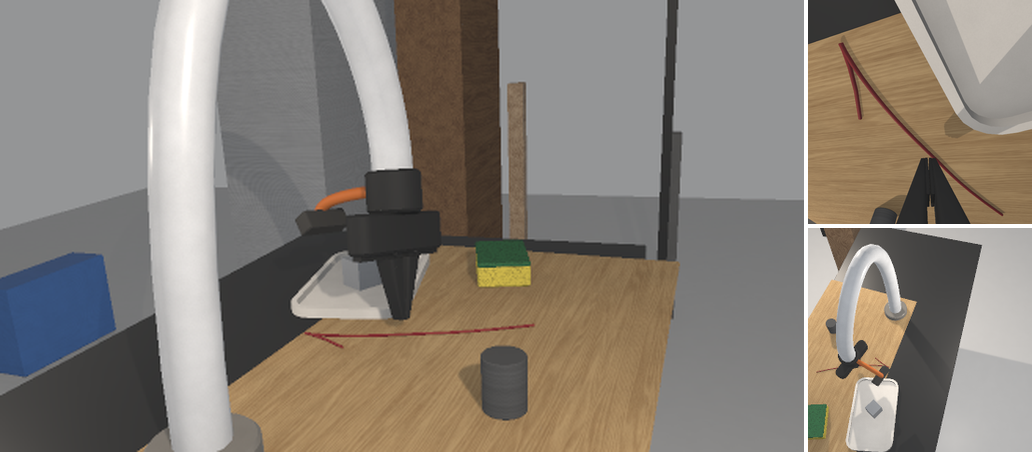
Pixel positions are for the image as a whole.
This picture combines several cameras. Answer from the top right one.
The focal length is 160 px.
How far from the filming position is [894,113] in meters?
0.133

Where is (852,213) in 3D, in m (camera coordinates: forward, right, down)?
(0.294, -0.126, 0.188)

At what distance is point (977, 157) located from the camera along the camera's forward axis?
147 mm

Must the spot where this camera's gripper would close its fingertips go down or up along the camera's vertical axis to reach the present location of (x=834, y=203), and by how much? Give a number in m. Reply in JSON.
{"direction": "down", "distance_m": 0.115}

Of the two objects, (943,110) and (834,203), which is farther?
(834,203)

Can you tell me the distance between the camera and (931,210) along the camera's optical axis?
0.231 m

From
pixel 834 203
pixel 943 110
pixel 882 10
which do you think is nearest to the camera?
pixel 882 10

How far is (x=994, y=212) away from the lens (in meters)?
0.204

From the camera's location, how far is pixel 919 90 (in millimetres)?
115

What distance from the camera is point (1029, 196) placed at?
17.0cm

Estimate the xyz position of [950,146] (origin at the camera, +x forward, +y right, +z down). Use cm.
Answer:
(14.4, 2.8, 3.2)

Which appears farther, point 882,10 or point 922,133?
point 922,133

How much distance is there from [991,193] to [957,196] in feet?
0.134

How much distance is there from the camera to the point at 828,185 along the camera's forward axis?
24.0cm

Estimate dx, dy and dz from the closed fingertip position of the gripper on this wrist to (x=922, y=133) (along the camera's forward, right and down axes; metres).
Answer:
(0.005, -0.005, -0.026)

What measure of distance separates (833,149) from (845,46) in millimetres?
123

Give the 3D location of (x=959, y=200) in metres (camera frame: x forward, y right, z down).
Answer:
(0.201, 0.050, 0.114)

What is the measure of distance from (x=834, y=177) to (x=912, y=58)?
20.6 cm

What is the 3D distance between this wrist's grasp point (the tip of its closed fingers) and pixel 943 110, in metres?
0.050

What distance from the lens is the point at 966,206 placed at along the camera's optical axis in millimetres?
207

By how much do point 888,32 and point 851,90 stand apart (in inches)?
2.22

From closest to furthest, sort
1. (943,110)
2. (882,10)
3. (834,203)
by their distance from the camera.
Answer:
(882,10) < (943,110) < (834,203)

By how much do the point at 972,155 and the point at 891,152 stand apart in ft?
0.267

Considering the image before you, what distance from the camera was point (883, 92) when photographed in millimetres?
122

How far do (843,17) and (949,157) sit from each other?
13.9 cm

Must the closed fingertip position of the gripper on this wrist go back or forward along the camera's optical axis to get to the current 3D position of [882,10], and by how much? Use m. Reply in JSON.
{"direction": "back", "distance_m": 0.047}
